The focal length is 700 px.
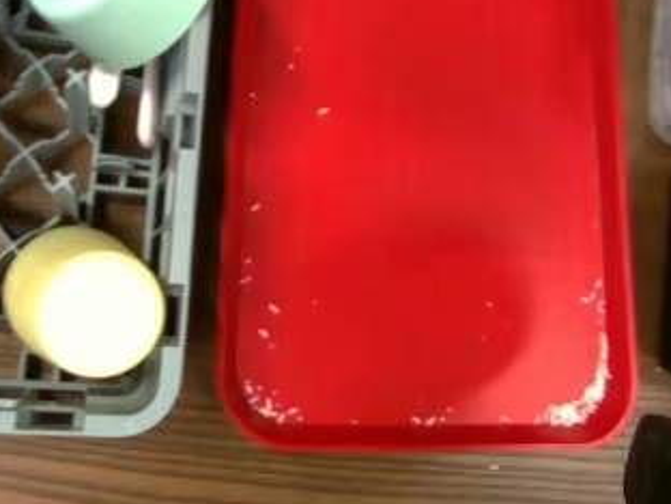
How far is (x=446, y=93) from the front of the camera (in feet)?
1.632

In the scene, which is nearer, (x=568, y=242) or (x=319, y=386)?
(x=319, y=386)

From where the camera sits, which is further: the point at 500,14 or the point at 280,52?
the point at 500,14

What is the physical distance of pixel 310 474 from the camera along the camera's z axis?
0.439 metres

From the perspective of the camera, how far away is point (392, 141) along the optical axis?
1.572 ft

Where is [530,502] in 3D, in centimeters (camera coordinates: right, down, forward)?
(12.9, 16.7, 48.6)

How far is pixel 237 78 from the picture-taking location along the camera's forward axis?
0.439 m

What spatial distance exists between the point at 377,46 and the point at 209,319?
221 millimetres

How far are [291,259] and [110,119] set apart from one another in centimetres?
14.1

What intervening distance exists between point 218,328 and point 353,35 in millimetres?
221

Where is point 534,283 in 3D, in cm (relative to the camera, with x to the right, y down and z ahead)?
(13.9, 2.1, 50.3)

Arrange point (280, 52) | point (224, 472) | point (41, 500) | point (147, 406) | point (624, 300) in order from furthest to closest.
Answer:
point (624, 300)
point (280, 52)
point (224, 472)
point (41, 500)
point (147, 406)

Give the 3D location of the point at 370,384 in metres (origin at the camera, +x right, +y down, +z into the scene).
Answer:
(0.022, 0.084, 0.453)

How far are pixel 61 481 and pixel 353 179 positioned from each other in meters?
0.254

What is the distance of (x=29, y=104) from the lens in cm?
40.0

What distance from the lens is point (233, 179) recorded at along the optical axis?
43.1 centimetres

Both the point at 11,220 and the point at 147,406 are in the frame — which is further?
the point at 11,220

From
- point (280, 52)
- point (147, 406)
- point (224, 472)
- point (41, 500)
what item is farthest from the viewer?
point (280, 52)

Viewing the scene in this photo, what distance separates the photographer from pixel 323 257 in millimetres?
453

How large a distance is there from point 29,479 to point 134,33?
0.251 meters

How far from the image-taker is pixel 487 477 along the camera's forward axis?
1.566 ft

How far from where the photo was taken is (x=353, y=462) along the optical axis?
0.448 m

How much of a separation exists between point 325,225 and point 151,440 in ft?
0.555
